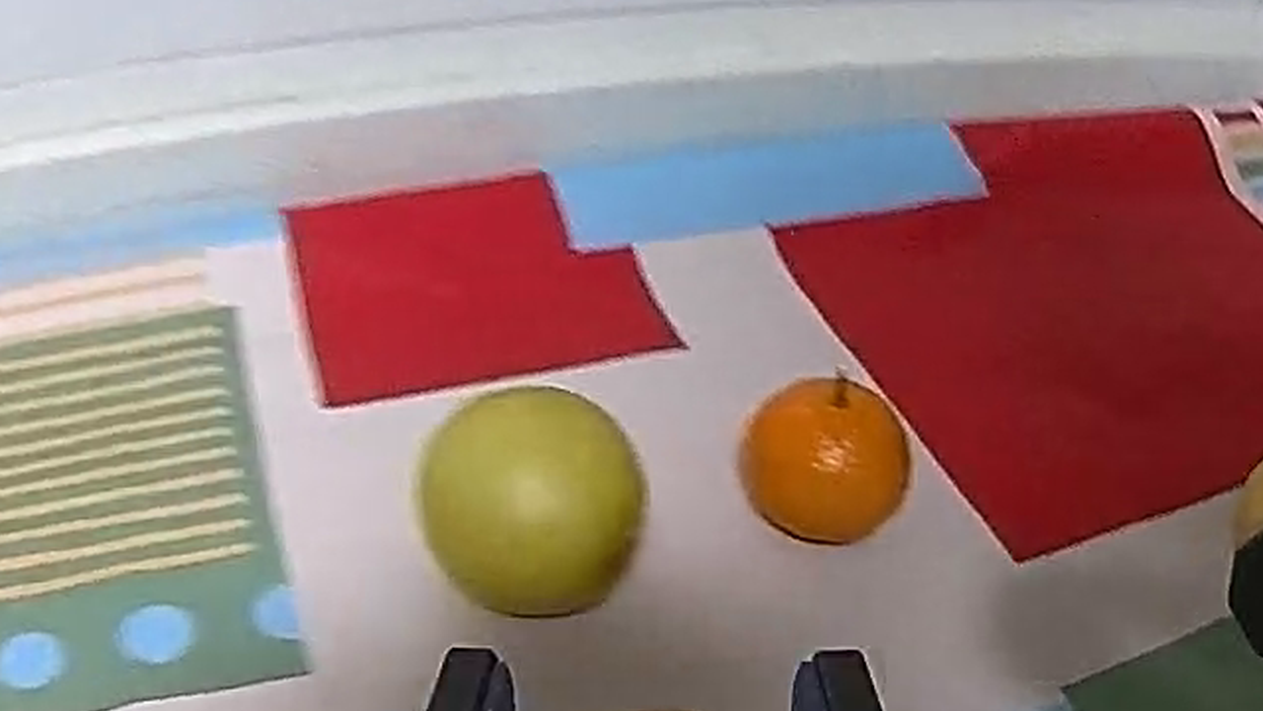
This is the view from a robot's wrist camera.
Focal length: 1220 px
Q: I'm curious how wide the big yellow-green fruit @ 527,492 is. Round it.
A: 2 inches
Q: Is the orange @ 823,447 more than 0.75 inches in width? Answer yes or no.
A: yes
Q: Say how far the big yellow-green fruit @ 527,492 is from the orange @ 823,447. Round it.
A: 3 inches
